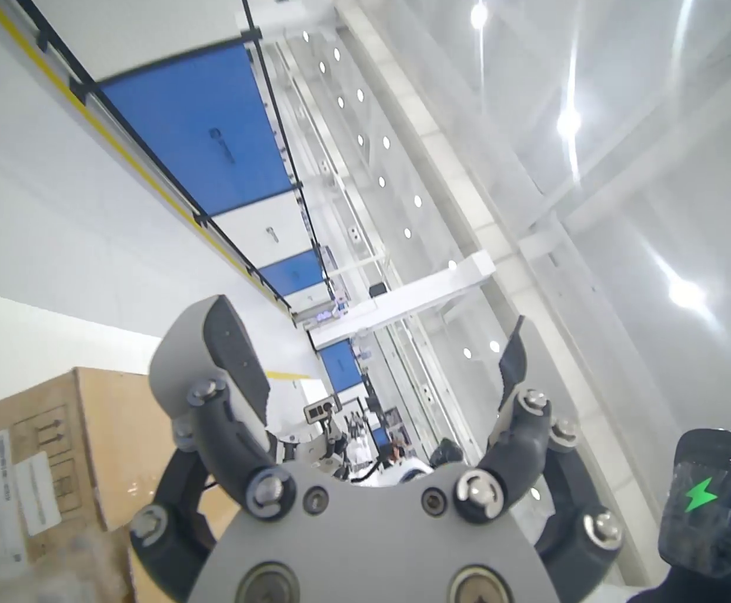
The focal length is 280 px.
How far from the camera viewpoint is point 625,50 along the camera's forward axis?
105.46 inches

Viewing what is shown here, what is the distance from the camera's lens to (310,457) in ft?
1.414

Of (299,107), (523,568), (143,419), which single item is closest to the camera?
(523,568)

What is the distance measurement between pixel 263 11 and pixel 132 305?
6.741m

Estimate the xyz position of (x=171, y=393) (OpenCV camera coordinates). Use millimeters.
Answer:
(-54, 26, 78)

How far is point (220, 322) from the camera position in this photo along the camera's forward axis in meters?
0.093

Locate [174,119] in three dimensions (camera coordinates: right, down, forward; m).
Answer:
(-1.357, -1.285, 1.949)

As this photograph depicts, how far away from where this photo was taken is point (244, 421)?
0.254 feet

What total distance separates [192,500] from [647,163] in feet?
15.572

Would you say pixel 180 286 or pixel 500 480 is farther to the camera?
pixel 180 286

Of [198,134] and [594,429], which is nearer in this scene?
[198,134]

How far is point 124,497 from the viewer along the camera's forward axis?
18.6 cm

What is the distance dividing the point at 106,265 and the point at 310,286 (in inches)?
156.16

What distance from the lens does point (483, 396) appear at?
6537 mm

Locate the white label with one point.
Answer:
(33,492)

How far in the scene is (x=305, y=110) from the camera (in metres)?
7.015

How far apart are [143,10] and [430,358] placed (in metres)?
7.197

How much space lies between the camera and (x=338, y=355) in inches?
278.71
